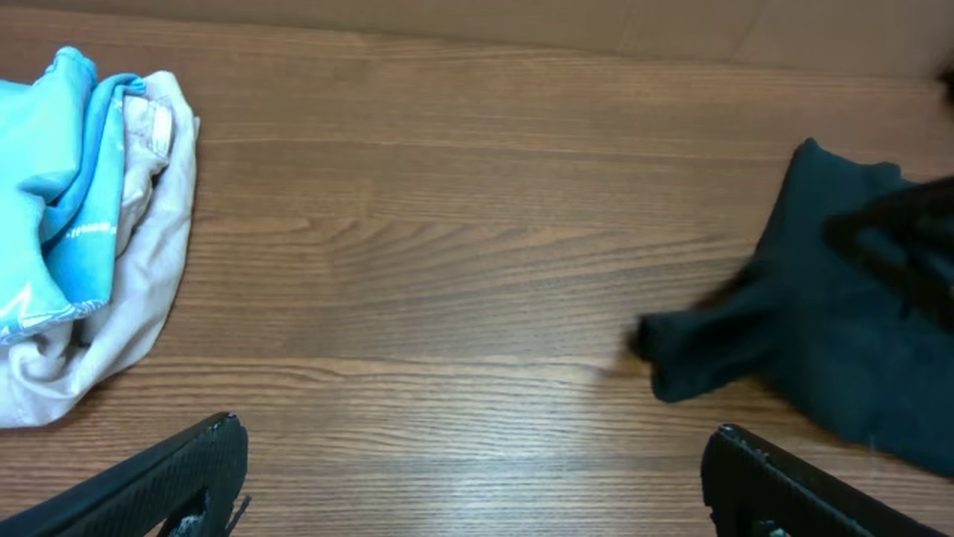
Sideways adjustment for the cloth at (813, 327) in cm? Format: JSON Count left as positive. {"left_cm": -28.7}
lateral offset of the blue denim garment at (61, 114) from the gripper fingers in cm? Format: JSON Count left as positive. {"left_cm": 28.1}
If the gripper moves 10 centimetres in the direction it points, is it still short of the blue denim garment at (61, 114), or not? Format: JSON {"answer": true}
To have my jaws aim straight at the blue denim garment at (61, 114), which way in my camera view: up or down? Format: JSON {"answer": "up"}
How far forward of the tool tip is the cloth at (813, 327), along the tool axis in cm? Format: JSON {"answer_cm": 27.8}
